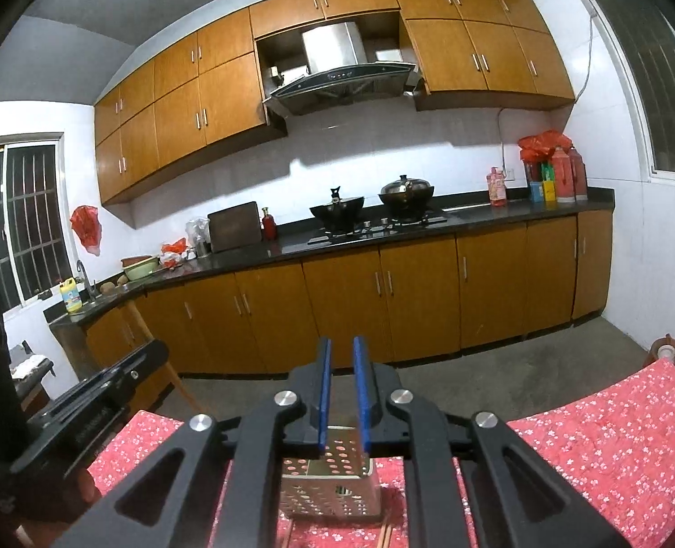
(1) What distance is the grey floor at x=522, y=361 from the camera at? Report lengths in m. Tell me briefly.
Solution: Somewhere near 1.22 meters.
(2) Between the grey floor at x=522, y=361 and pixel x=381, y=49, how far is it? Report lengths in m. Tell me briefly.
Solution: Somewhere around 2.21 meters.
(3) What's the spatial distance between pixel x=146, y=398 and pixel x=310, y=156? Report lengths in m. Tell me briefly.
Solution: My estimate is 1.97 meters.
